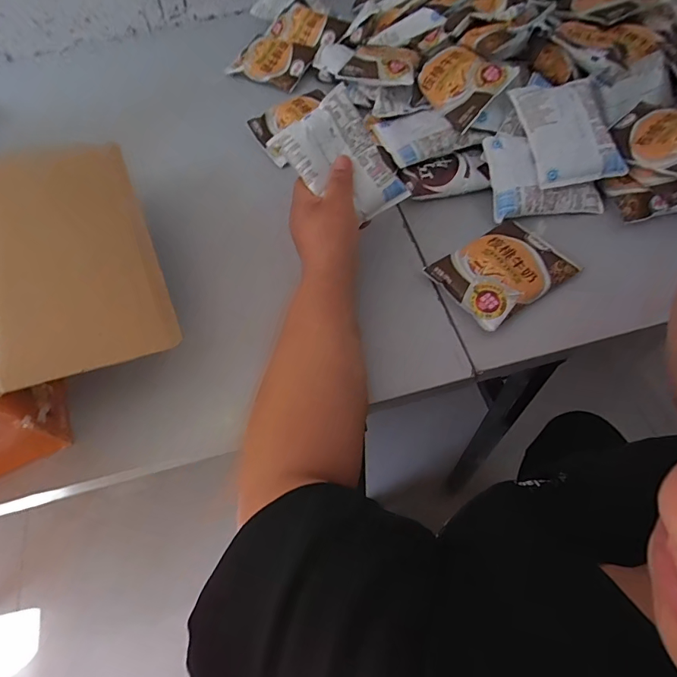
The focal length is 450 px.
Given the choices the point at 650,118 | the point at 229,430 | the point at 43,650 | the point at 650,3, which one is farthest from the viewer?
the point at 43,650

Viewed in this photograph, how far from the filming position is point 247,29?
0.816 metres

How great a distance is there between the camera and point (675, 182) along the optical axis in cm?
46.6

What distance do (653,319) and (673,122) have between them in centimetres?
22.8

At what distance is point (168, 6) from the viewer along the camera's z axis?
77.8cm

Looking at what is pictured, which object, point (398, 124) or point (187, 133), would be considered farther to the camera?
point (187, 133)

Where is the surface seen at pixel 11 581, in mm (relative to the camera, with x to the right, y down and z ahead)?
(-729, 541, 998)

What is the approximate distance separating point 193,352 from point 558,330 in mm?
364

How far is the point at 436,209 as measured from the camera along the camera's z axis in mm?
550

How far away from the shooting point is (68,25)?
763 mm

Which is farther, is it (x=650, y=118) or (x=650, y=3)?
(x=650, y=3)

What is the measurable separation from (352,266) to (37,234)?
0.297 meters

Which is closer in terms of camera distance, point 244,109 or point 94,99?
point 244,109

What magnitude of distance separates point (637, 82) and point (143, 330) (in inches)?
23.91

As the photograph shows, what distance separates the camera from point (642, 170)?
485 millimetres

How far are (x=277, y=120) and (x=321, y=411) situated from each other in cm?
44.0

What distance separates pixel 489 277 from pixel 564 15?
1.421ft

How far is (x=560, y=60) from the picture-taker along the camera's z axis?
20.89 inches

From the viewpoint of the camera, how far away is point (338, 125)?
44.2 centimetres

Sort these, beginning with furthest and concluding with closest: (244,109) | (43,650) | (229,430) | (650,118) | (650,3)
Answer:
(43,650), (244,109), (650,3), (650,118), (229,430)

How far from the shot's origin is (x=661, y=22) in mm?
590

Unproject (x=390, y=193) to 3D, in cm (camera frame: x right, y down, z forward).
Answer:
(5.4, -15.1, 46.7)

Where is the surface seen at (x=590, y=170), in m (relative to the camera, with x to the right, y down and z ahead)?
(0.273, -0.182, 0.486)
